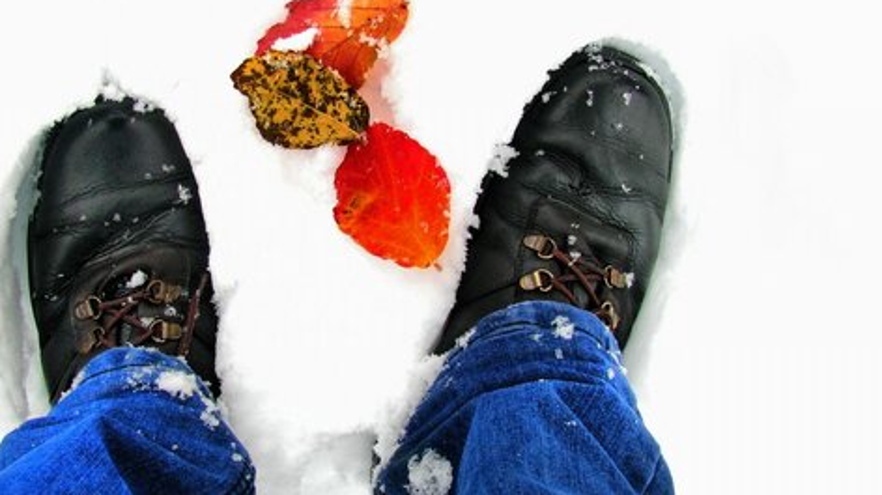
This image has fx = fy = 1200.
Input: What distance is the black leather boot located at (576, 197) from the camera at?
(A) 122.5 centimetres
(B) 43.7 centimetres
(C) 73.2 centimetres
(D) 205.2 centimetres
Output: (C) 73.2 centimetres
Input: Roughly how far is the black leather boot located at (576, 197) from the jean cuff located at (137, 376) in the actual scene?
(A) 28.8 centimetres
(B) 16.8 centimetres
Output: (A) 28.8 centimetres
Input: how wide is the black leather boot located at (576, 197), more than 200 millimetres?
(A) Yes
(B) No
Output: (B) No
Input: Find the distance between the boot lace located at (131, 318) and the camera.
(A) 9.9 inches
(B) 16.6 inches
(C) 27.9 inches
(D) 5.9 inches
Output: (C) 27.9 inches
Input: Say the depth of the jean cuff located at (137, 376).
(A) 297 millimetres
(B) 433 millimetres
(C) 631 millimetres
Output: (C) 631 millimetres
